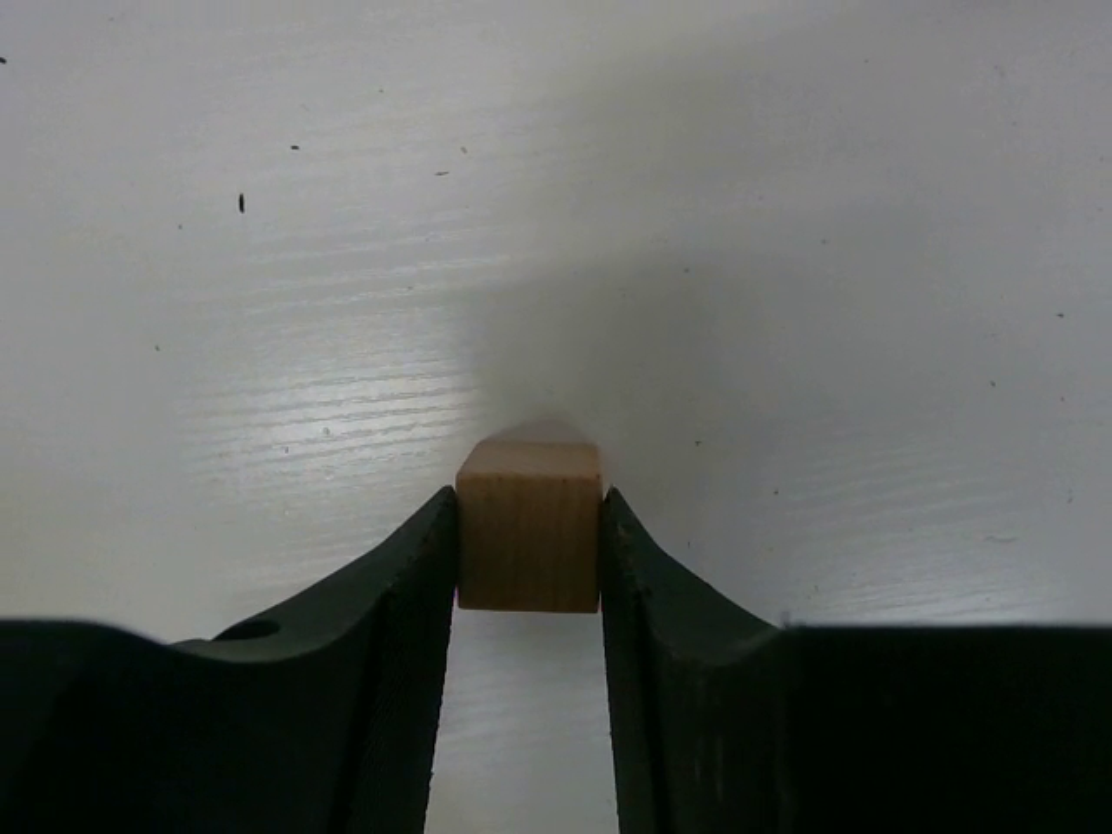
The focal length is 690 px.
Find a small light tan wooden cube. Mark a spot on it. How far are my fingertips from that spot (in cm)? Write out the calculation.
Where the fingertips would meet: pixel (528, 499), depth ≈ 14.9 cm
Small light tan wooden cube: pixel (530, 496), depth ≈ 13.6 cm
Forward = object depth - fingertip depth = 13.6 - 14.9 = -1.3 cm
Right of the fingertips ≈ 0.1 cm
Down from the fingertips ≈ -0.2 cm
Total distance = √(forward² + right² + down²) = √((-1.3)² + 0.1² + (-0.2)²) = 1.3 cm
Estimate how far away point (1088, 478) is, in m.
0.161
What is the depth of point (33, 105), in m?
0.151
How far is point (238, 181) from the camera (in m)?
0.153
